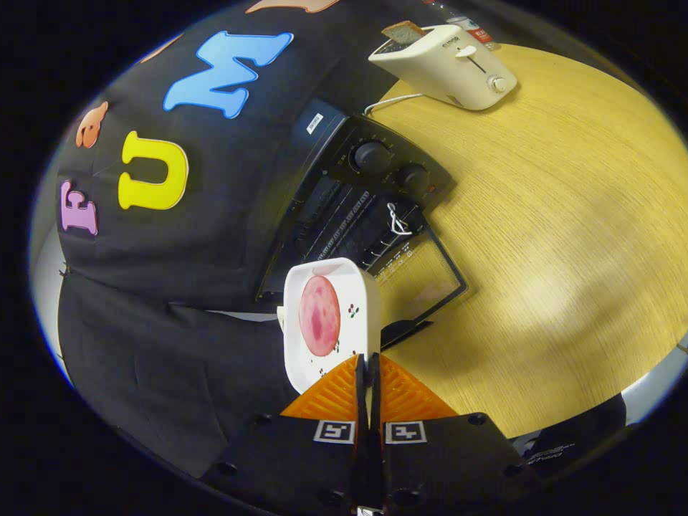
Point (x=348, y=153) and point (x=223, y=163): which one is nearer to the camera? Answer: Point (x=348, y=153)
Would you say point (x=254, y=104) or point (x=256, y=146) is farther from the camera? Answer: Point (x=256, y=146)
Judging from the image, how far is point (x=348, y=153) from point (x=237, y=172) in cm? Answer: 52.0 cm
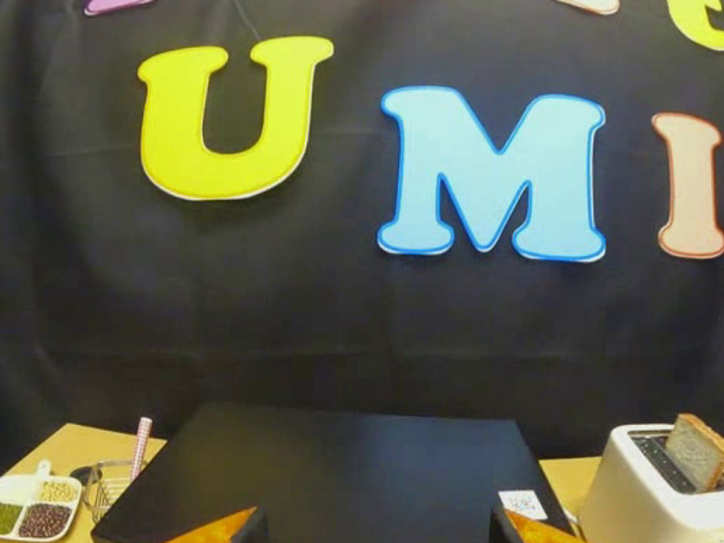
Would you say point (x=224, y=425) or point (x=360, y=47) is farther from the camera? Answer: Point (x=360, y=47)
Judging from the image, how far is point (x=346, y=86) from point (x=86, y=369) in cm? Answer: 64.8 cm
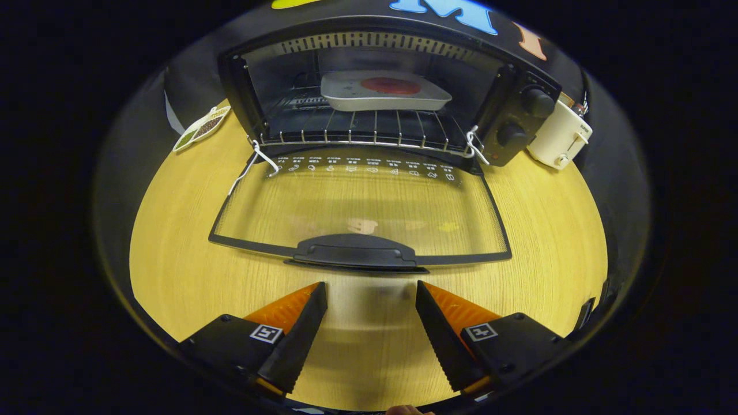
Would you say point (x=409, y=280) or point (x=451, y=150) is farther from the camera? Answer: Point (x=451, y=150)
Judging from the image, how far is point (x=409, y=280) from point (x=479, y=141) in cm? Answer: 18.4 cm
